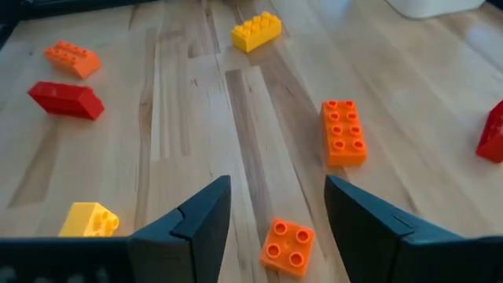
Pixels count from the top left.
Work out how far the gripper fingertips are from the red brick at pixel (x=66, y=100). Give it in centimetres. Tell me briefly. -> Close to 26.1 cm.
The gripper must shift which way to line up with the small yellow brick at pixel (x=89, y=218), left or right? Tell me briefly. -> left
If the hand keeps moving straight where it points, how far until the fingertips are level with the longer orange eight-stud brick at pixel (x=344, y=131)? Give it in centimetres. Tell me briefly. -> Still 12.4 cm.
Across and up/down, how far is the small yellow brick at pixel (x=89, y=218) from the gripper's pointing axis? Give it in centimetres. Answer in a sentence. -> Move the gripper 13.0 cm left and 6.0 cm down.
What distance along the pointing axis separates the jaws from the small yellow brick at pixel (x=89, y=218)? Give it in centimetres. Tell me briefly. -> The small yellow brick at pixel (x=89, y=218): 5.4 cm.
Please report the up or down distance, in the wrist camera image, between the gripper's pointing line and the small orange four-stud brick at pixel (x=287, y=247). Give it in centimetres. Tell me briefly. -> 7.4 cm down relative to the gripper axis.
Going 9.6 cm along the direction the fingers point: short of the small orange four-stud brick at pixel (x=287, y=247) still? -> No
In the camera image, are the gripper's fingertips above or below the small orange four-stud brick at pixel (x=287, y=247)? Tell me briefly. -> The gripper's fingertips appear above the small orange four-stud brick at pixel (x=287, y=247) in the camera image.
